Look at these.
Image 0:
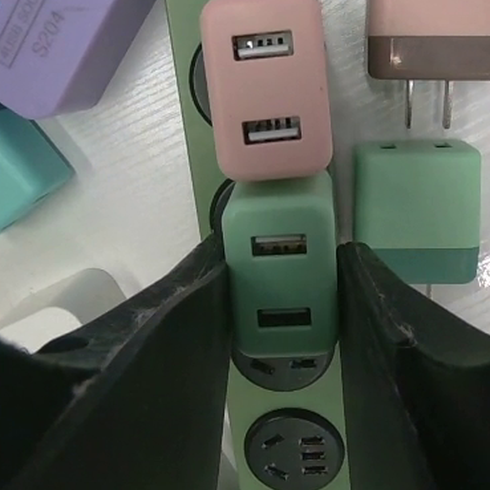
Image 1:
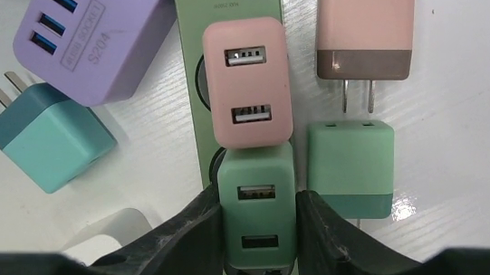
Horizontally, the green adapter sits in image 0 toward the right.
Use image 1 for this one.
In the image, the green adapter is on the right.
